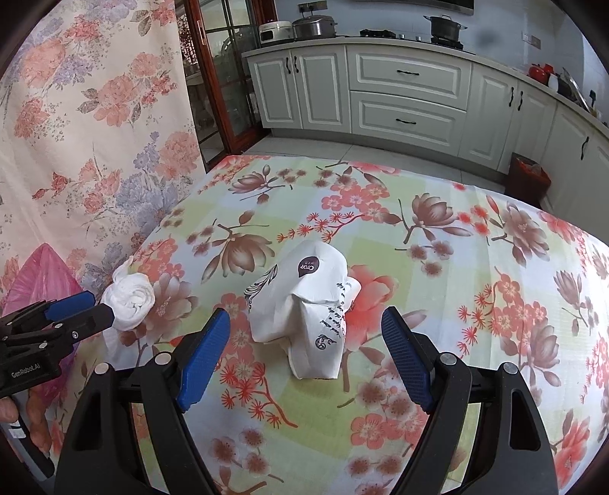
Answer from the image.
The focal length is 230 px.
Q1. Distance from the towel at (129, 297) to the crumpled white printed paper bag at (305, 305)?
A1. 15.6 centimeters

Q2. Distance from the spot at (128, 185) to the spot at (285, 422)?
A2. 51.5 centimeters

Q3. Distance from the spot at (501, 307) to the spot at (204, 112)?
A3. 204.7 centimeters

